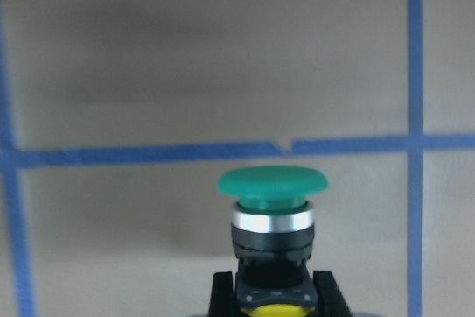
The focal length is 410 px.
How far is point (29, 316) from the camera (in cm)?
23.4
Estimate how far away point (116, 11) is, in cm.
22.3
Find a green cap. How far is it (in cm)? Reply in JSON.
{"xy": [268, 189], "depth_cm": 14.1}
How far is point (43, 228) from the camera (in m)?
0.230
